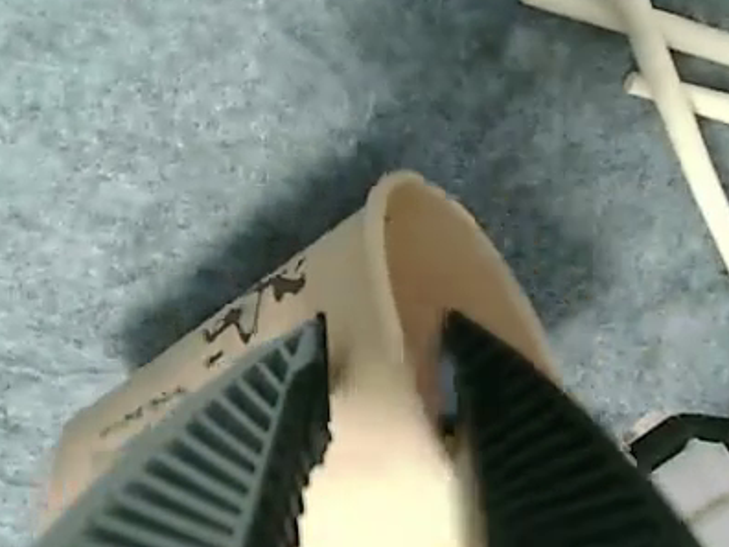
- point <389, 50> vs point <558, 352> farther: point <558, 352>
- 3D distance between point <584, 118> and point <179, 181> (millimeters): 81
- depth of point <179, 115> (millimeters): 158
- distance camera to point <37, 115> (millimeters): 156
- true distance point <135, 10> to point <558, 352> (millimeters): 117
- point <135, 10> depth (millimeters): 147
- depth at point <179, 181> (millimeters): 165
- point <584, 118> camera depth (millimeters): 163
